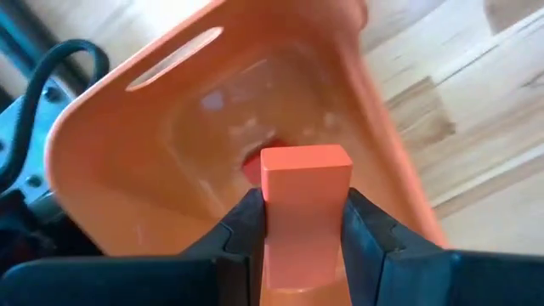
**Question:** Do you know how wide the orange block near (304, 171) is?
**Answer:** about 2.5 cm

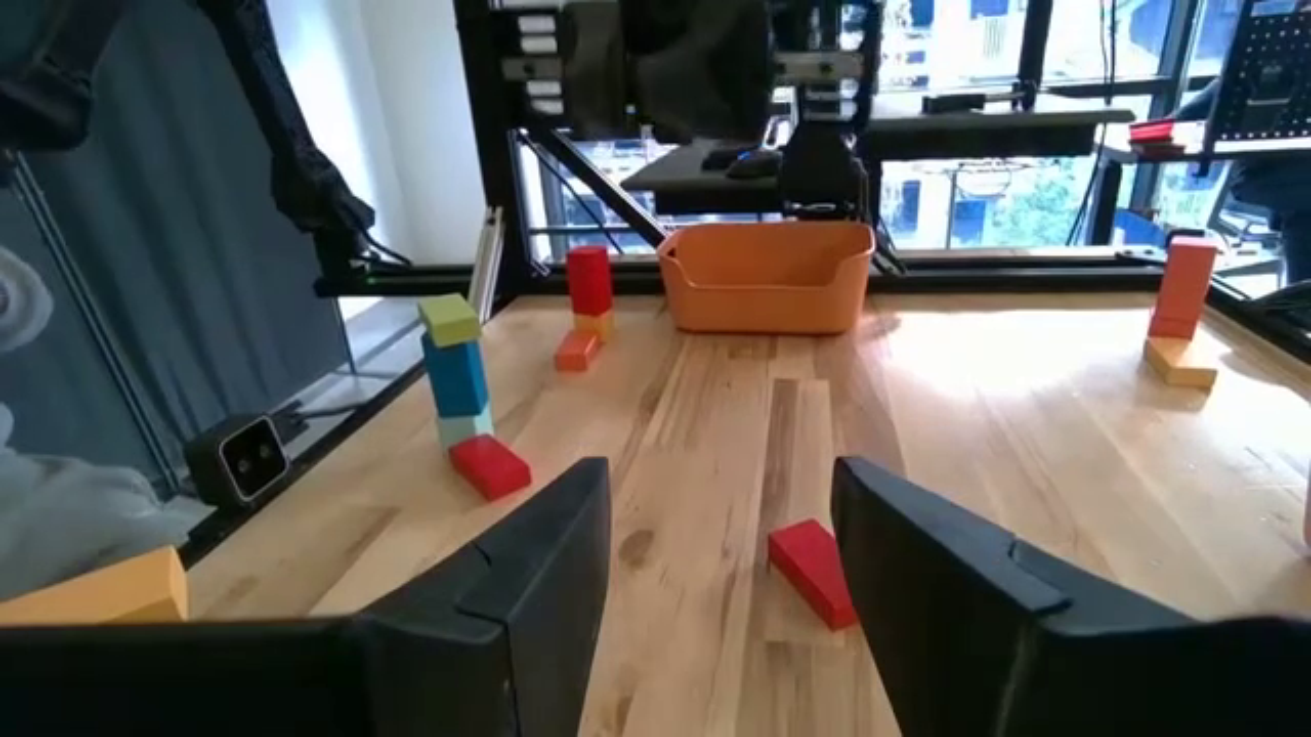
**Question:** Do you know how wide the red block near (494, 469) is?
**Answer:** about 3.3 cm

